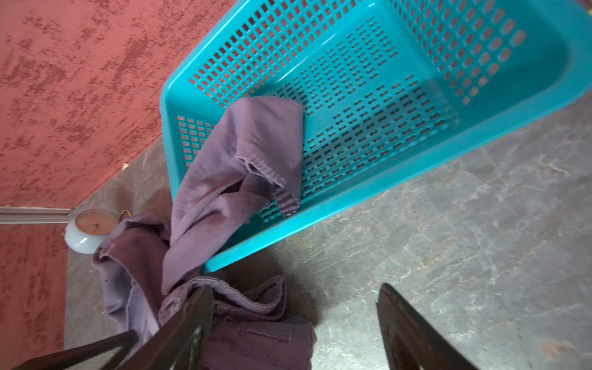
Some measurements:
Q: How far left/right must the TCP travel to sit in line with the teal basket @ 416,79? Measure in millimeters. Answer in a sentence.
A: That's 147 millimetres to the right.
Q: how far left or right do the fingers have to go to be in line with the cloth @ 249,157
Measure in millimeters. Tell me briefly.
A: 45 millimetres to the left, roughly.
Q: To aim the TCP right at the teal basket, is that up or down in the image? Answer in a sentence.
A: Head up to aim at the teal basket.
